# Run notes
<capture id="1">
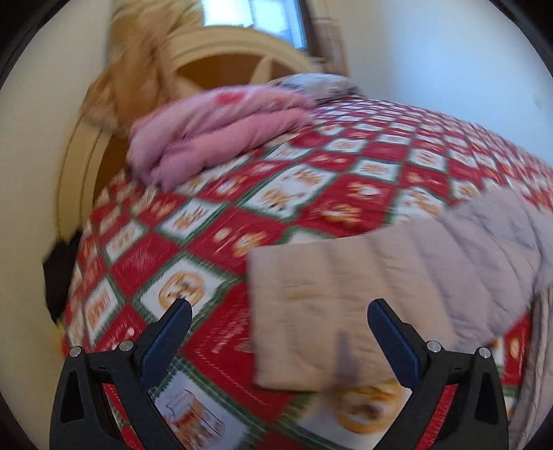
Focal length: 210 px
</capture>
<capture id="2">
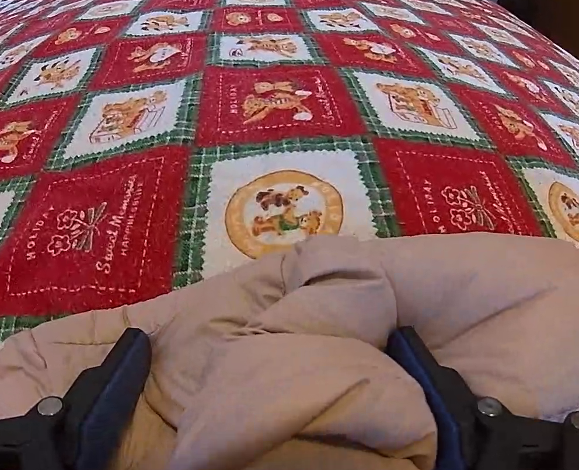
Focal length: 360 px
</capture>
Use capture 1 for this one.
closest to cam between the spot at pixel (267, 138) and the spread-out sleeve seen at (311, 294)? The spread-out sleeve seen at (311, 294).
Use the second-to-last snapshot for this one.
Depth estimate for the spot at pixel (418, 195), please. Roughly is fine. 259 millimeters.
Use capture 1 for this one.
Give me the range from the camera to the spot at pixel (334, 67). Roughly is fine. 1284 millimeters.
